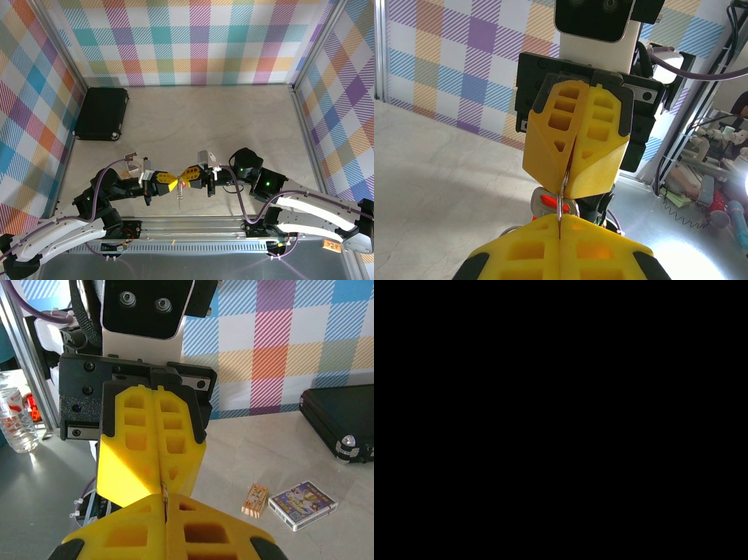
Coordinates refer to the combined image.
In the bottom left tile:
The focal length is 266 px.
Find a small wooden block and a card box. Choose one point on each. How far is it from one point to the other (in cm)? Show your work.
Small wooden block: at (256, 500), depth: about 44.9 cm
Card box: at (302, 503), depth: about 42.8 cm
Difference in the image plane: about 6.8 cm
Depth difference = 44.9 - 42.8 = 2.1 cm
Total distance = sqrt(difference in the image plane^2 + depth difference^2) = sqrt(6.8^2 + 2.1^2) = 7.1 cm
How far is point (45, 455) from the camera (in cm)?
64.6
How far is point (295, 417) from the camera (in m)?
0.66
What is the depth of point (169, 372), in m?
0.15
